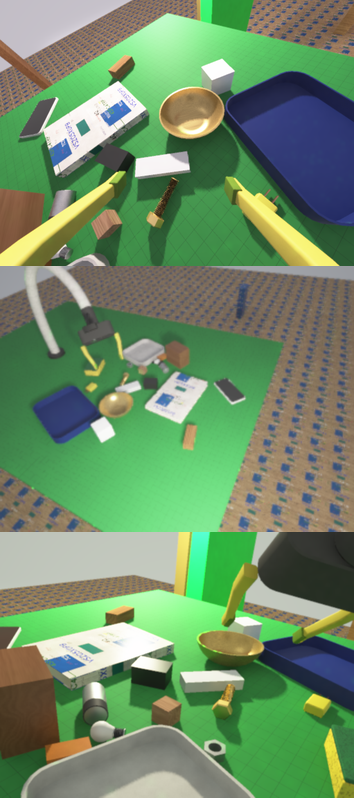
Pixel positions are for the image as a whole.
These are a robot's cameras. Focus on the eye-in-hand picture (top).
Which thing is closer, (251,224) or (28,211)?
(251,224)

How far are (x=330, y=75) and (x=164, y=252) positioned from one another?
0.51 m

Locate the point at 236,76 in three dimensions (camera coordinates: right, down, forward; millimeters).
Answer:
(159, -154, 376)

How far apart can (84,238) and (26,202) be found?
0.449 feet

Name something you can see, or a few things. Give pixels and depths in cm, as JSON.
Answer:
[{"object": "block", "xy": [115, 158], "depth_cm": 27.3}, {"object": "cube", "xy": [106, 224], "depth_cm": 22.0}, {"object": "bowl", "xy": [191, 112], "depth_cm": 33.4}, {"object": "bolt", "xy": [158, 212], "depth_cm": 22.6}, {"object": "tray", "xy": [303, 142], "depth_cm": 25.9}, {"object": "battery", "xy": [62, 202], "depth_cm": 25.0}]

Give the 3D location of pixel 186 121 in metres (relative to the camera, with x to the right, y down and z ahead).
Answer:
(0.021, -0.029, 0.325)

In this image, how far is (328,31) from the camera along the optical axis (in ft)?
5.80

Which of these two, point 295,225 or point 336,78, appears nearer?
point 295,225

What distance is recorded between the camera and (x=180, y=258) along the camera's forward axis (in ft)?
0.68

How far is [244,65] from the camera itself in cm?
39.1

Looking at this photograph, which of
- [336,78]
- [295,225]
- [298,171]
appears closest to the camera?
[295,225]

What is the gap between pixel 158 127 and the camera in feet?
1.10

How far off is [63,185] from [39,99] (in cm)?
38.6

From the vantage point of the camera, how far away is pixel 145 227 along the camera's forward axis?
235 mm

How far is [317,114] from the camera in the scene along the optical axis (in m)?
0.28

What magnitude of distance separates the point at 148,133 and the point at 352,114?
0.40 meters

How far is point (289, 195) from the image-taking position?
0.22 metres

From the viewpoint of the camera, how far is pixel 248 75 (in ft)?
1.21
